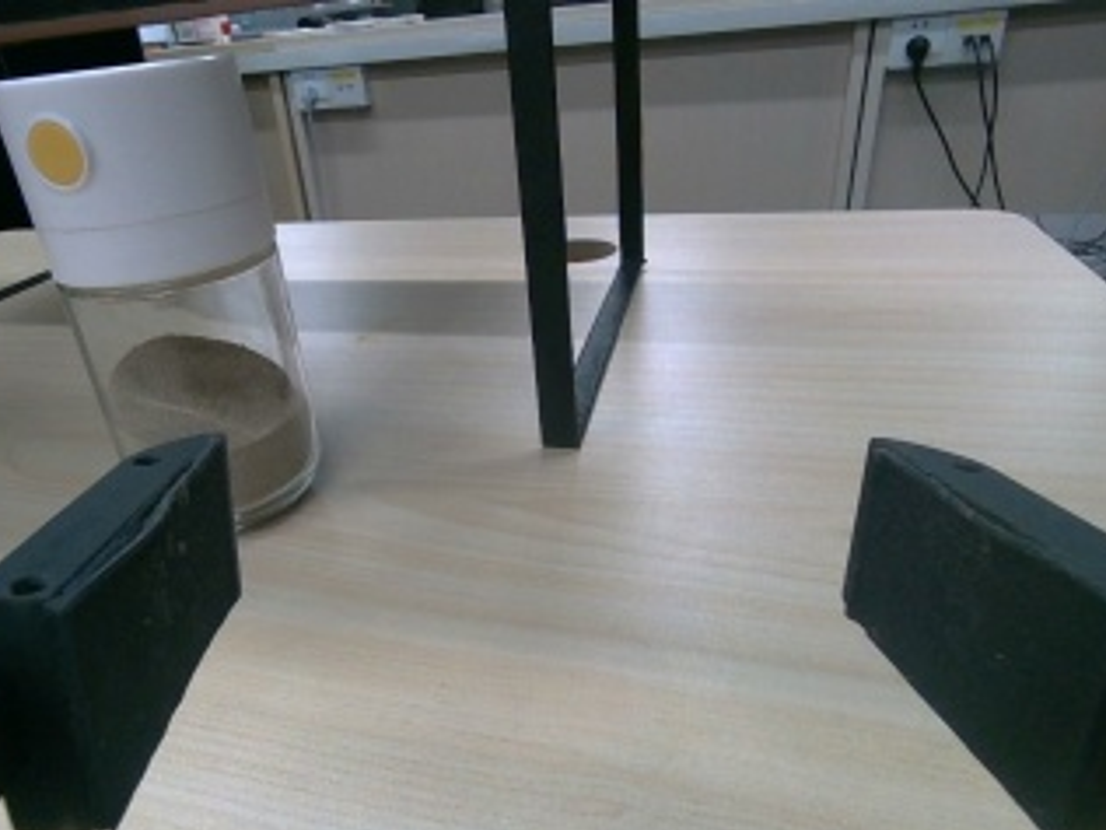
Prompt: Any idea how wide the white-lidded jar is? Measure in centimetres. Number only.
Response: 7

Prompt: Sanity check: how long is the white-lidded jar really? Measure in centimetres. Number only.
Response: 15

